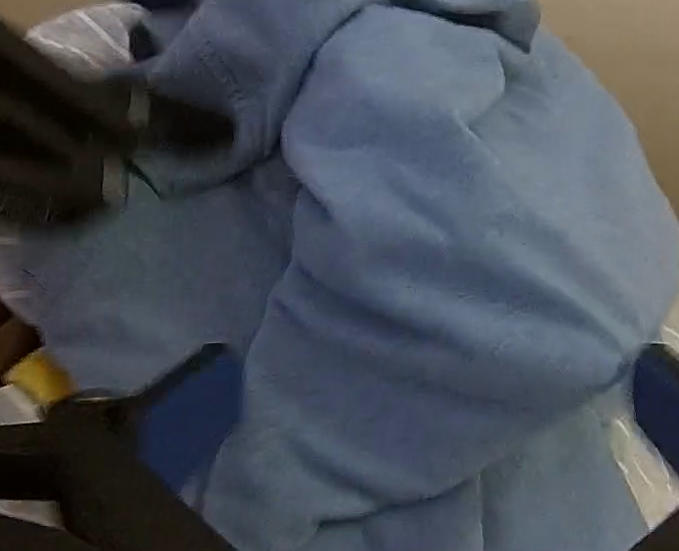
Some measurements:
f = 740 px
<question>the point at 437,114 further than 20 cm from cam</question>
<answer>no</answer>
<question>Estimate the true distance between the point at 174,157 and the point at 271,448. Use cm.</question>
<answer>7.0</answer>
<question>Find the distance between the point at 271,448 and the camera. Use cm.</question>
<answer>14.2</answer>
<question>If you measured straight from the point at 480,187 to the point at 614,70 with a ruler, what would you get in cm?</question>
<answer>156.2</answer>
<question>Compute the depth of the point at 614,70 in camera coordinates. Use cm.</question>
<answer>151.8</answer>
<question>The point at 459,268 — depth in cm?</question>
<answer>13.1</answer>
